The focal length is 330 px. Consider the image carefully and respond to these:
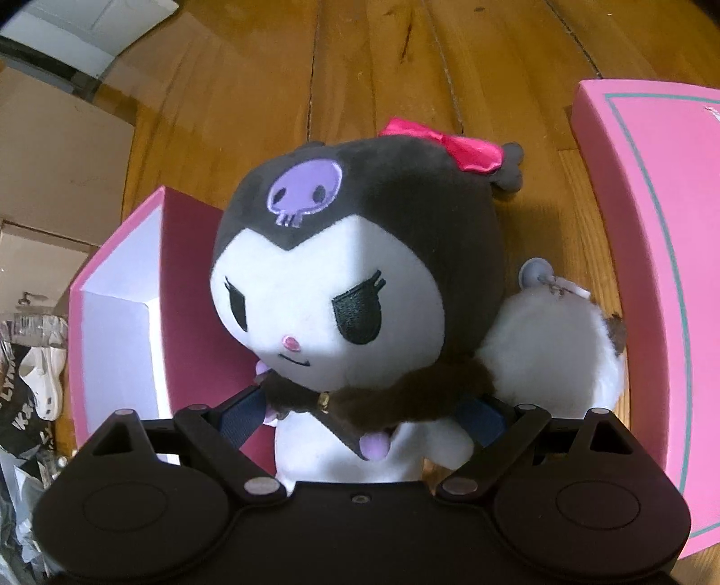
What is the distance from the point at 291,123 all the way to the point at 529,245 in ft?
0.824

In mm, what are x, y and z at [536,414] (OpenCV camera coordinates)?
(51, 30, 86)

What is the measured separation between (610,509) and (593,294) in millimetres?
167

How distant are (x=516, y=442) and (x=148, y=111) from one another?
2.233 feet

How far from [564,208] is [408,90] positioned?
0.166 meters

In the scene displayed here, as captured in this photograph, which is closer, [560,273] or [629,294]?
[629,294]

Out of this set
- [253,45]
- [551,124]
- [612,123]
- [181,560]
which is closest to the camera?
[181,560]

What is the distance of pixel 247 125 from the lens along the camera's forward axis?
1.073ft

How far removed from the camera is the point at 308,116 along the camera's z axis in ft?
0.941

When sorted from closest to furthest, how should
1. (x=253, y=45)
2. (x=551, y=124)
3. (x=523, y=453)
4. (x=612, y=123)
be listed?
(x=523, y=453) < (x=612, y=123) < (x=551, y=124) < (x=253, y=45)

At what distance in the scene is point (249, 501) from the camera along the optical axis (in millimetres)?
52

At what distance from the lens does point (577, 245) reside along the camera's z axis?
0.177 metres

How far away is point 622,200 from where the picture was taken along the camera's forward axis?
0.137 metres

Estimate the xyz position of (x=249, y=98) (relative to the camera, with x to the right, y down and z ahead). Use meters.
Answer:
(-0.136, -0.262, 0.338)

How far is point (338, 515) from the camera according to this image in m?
0.050

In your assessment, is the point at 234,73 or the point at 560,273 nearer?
the point at 560,273

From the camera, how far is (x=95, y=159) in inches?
12.24

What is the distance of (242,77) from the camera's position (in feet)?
1.171

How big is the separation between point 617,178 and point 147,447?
0.232 metres

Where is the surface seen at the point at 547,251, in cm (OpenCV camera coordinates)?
(11.6, -3.8, 18.5)

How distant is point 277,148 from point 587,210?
0.275 m

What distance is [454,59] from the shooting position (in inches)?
9.01

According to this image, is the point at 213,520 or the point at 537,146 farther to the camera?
the point at 537,146
